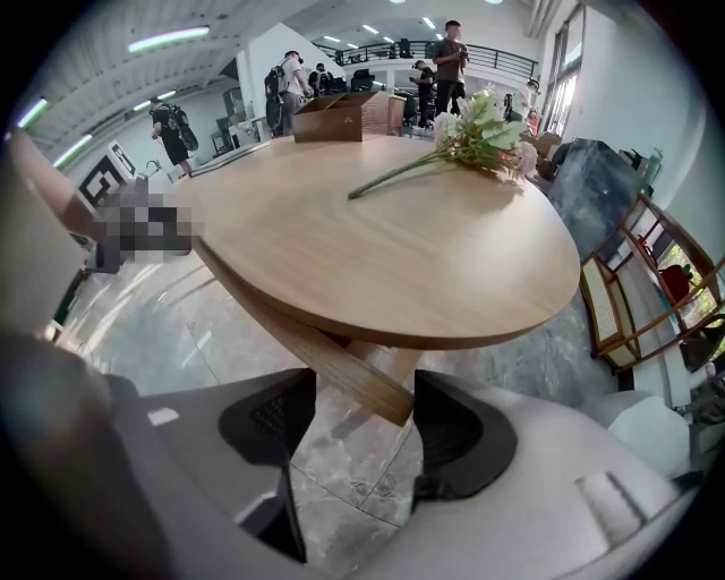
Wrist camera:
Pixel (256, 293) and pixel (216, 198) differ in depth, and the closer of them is pixel (256, 293).
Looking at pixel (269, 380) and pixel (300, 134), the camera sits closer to pixel (269, 380).
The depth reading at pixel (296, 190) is 125mm.
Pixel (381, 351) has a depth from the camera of 477mm.
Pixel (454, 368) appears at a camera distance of 436mm.
